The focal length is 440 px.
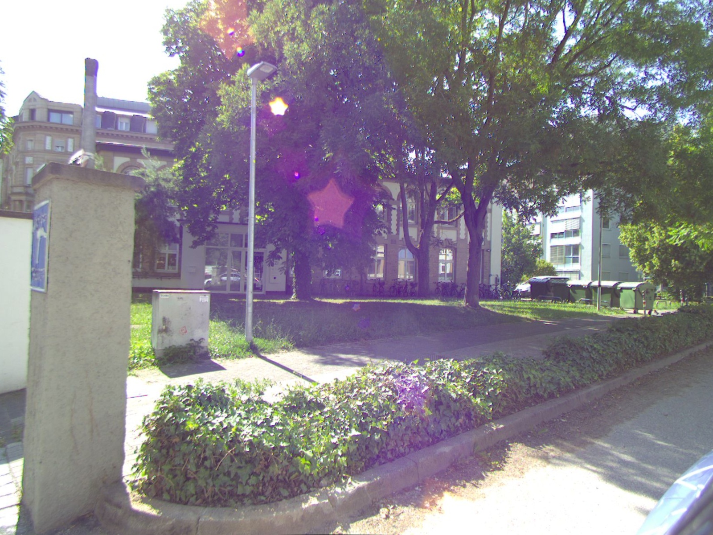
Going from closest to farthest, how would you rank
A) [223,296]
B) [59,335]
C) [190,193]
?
[59,335] → [190,193] → [223,296]

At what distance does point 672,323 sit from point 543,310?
8.84 metres

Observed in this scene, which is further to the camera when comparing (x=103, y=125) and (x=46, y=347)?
(x=46, y=347)

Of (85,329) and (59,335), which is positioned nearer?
(59,335)

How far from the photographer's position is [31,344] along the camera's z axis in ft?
21.3

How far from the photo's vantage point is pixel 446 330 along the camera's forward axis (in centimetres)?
1073

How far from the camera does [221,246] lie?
925 inches

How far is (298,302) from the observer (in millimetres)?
17378

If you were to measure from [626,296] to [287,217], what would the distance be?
17.3 metres

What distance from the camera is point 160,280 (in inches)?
897

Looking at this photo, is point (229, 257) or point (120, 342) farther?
point (229, 257)

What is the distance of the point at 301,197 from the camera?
1325cm

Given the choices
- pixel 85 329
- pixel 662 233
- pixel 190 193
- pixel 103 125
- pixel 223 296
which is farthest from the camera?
pixel 662 233

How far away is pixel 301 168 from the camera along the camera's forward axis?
13076 millimetres

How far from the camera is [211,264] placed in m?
25.3

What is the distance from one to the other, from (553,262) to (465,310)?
43.3 meters

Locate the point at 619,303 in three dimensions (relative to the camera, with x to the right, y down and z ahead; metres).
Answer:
(12.82, 1.68, 22.30)

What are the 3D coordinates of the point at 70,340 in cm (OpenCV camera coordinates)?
(-431, 106, 646)

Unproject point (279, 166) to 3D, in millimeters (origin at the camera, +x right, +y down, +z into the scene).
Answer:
(-2135, -2664, 12062)

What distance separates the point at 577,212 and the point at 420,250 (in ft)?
127

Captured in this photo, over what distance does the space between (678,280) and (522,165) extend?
3714 cm

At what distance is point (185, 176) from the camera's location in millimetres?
18072

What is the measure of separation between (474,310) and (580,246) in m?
47.4
